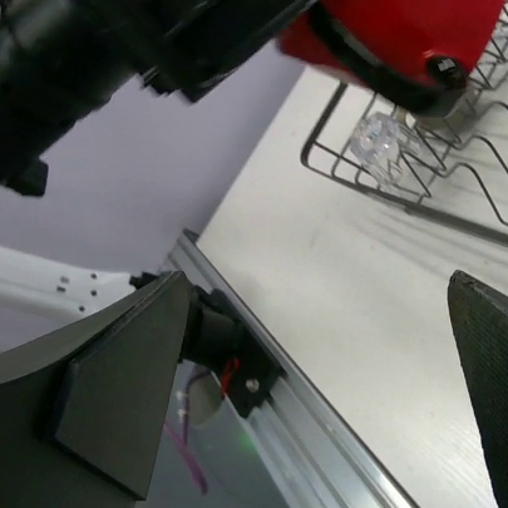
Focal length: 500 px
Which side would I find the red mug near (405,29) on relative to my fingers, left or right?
Right, as far as I can tell.
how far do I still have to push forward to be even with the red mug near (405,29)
Estimated 10 cm.
